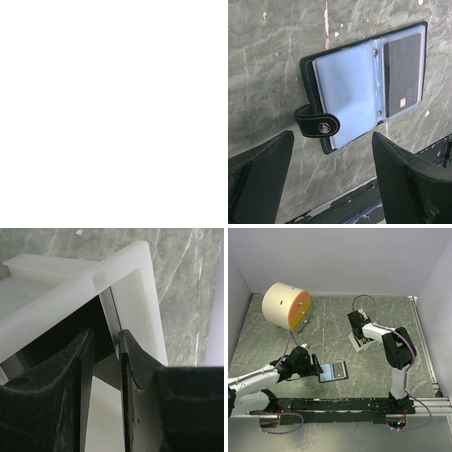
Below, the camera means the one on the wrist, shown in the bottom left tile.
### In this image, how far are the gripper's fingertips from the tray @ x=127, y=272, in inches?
Approx. 1.7 inches

